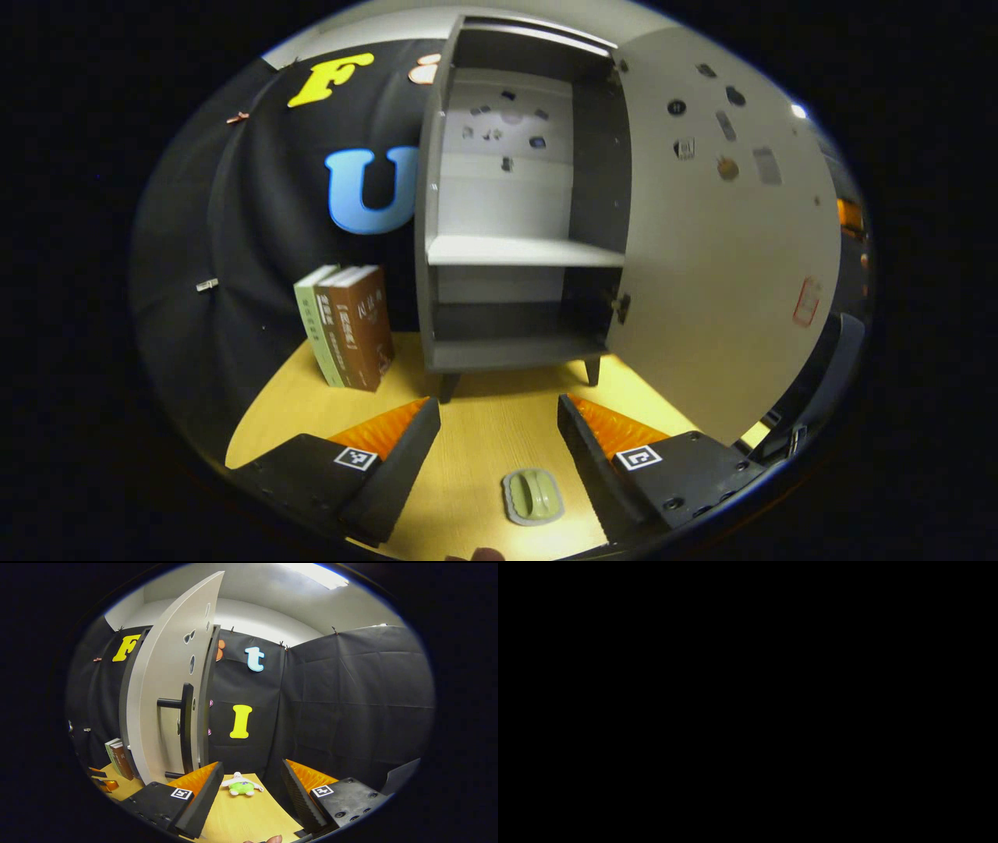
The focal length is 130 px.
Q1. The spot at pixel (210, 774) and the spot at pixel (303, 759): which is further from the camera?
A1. the spot at pixel (303, 759)

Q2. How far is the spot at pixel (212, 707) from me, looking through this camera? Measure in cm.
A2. 96.2 cm

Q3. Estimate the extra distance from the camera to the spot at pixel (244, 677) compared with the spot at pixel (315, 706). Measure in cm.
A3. 20.9 cm

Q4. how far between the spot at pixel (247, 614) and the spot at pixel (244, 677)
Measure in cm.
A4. 91.7 cm

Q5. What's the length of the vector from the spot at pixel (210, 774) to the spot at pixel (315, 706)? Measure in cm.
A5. 95.8 cm

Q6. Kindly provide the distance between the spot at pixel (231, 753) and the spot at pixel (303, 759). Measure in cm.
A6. 64.8 cm

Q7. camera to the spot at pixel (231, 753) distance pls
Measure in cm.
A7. 108.0 cm

